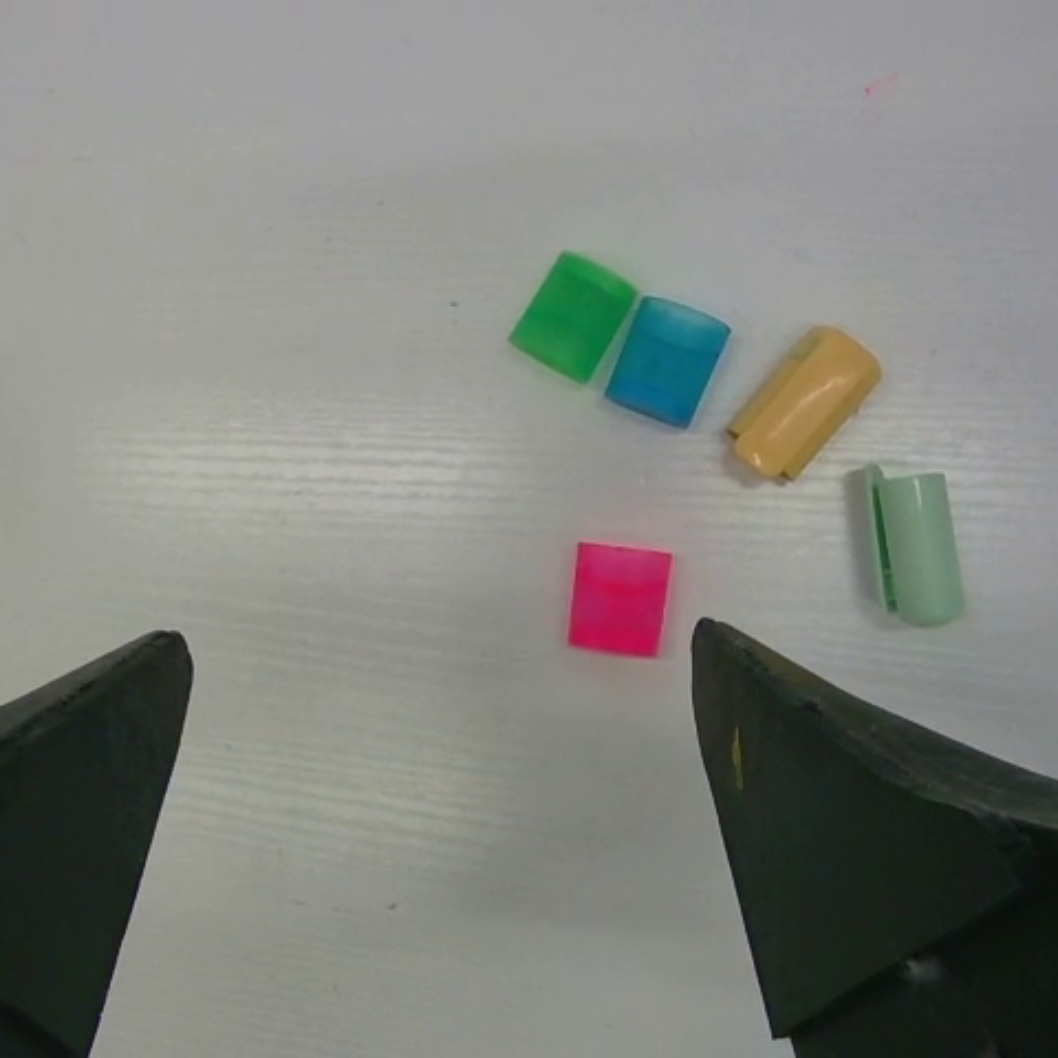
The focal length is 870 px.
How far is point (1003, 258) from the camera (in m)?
0.237
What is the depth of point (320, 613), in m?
0.271
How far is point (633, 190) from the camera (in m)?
0.257
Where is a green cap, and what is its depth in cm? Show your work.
Pixel: (578, 309)
Edge pixels: (547, 362), (602, 267)
Size in the image = sqrt((602 - 547)^2 + (362 - 267)^2) = 110 px
Real size ≈ 3.1 cm
Depth = focal length * real size / size in the image = 870 * 3.1 / 110 = 24.5 cm
